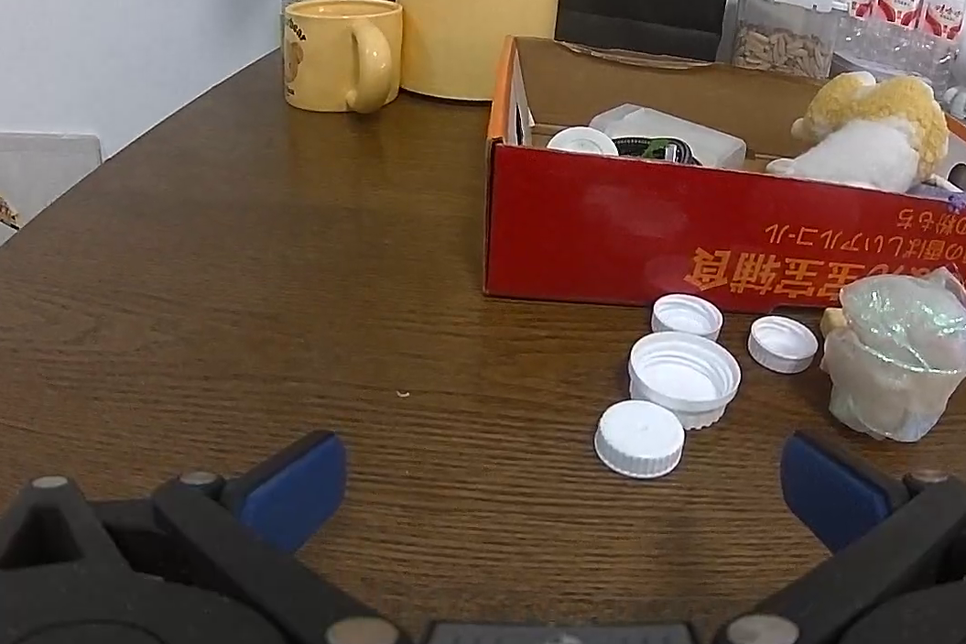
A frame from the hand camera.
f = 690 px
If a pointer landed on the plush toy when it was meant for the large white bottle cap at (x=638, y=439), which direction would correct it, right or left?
left
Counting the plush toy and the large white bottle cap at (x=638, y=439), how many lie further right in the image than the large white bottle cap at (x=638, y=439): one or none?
one
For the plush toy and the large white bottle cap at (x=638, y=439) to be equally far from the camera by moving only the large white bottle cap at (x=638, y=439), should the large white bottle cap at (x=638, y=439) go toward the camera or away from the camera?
away from the camera
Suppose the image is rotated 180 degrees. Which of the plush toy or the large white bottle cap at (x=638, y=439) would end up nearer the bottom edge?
the plush toy
